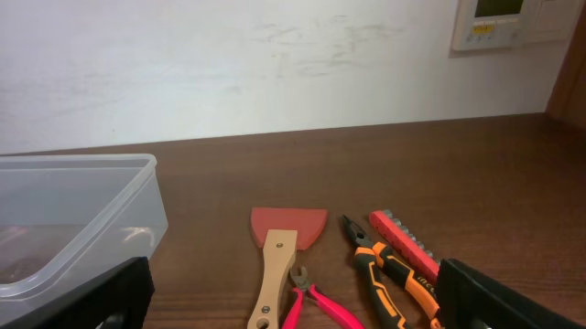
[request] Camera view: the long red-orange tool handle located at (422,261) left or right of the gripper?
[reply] Right.
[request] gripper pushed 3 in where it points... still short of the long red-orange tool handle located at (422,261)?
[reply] Yep.
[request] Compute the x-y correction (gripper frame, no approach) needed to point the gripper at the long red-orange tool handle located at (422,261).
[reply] Right: 5.0 in; down: 5.3 in.
